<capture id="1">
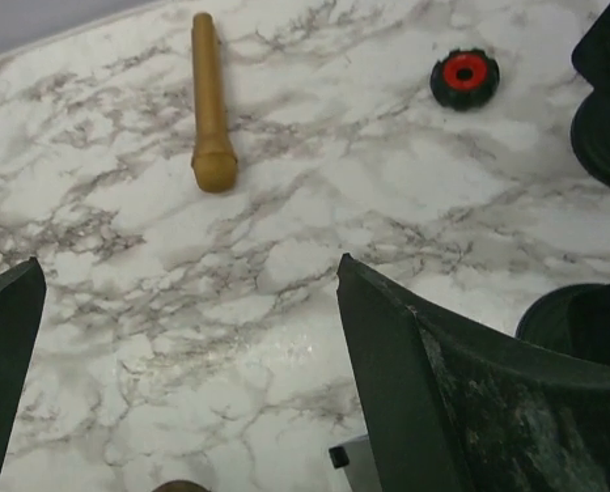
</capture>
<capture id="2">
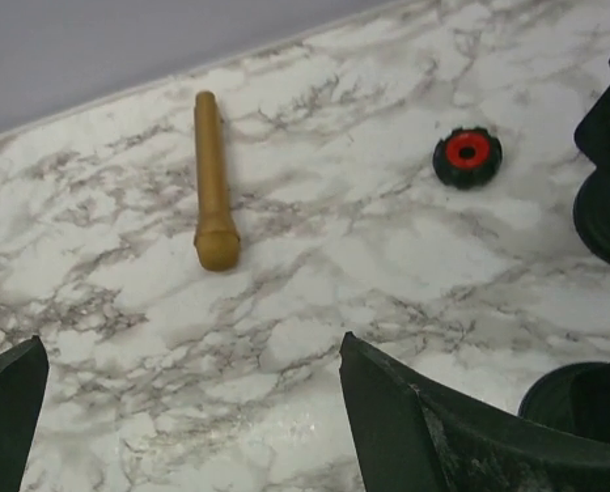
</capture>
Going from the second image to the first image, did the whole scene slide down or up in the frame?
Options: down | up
up
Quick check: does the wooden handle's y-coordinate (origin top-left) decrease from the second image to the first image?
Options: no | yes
yes
